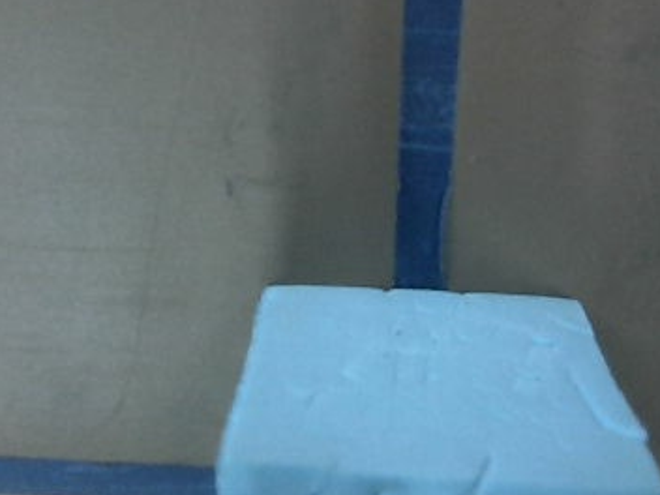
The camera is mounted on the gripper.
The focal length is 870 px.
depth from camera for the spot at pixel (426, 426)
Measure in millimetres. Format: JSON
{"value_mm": 126}
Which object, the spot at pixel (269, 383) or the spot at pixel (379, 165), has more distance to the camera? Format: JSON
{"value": "spot at pixel (379, 165)"}
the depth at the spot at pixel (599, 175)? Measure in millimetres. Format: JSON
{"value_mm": 158}
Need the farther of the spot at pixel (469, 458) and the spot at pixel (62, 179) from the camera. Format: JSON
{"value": "spot at pixel (62, 179)"}
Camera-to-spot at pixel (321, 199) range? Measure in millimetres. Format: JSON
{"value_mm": 163}
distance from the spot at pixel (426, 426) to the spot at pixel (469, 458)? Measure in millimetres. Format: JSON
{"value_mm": 9}
